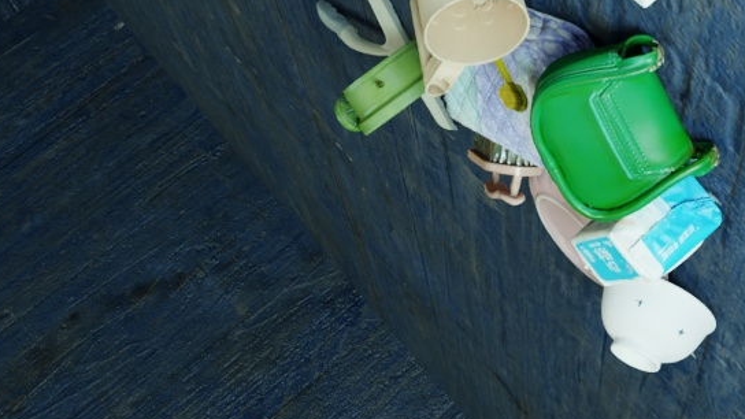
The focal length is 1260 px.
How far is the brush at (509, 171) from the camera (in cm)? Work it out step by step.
Edge pixels: (474, 136), (542, 174)
Actual span across the line of sight: about 7.7 cm
Apparent span = sqrt((542 - 474)^2 + (174 - 136)^2) = 78 px
Distance from the camera = focal length * actual span / apparent span = 1260 * 7.7 / 78 = 124.4 cm
